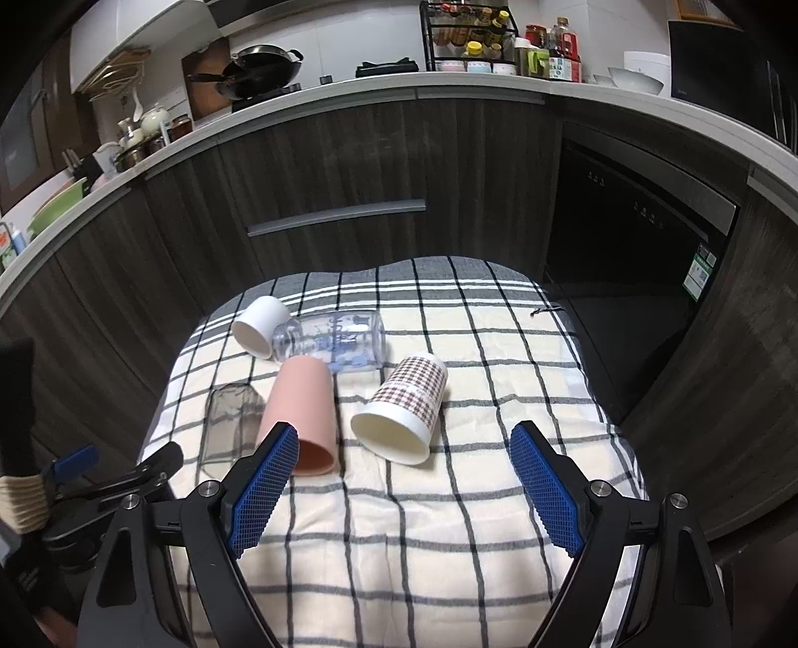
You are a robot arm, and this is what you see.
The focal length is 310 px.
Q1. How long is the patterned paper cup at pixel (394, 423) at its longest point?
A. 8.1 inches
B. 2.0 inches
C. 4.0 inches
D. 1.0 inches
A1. C. 4.0 inches

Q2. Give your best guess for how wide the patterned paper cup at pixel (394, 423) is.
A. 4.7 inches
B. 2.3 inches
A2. B. 2.3 inches

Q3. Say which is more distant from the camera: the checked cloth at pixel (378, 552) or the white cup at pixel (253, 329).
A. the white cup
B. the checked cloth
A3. A. the white cup

